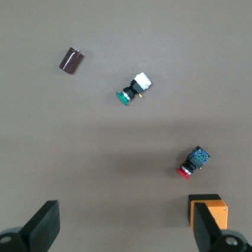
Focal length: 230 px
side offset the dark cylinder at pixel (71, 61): left 141 mm
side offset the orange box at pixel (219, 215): right 184 mm
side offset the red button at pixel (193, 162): right 129 mm
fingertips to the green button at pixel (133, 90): 367 mm
